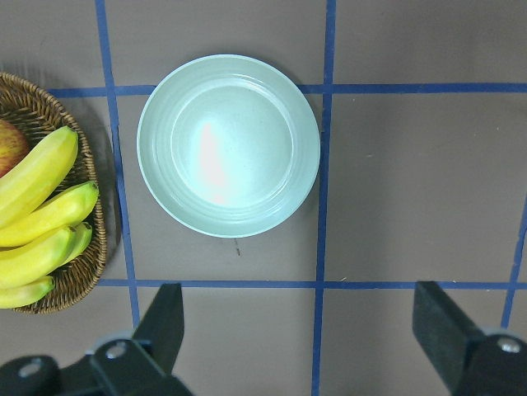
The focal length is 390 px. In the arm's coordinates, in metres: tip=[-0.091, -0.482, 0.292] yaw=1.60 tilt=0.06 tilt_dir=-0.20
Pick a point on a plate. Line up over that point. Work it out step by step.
Plate: at (229, 138)
Spot straight below the gripper: (288, 165)
Error right in the picture ≈ -0.067 m
Error up in the picture ≈ 0.031 m
Picture right, in the arm's axes = (cos(yaw), sin(yaw)) = (cos(1.60), sin(1.60)) = (-0.029, 1.000)
Picture up, in the arm's axes = (-sin(yaw), cos(yaw)) = (-1.000, -0.029)
Move = error right × picture right + error up × picture up = -0.067 × (-0.029, 1.000) + 0.031 × (-1.000, -0.029) = (-0.029, -0.068) m
Goal = tip + move = (-0.091, -0.482) + (-0.029, -0.068) = (-0.120, -0.550) m
Distance to move = √((-0.029)² + (-0.068)²) = 0.074 m
Lined up before moving (within 0.02 m)? 0.074 ≥ 0.02, so no
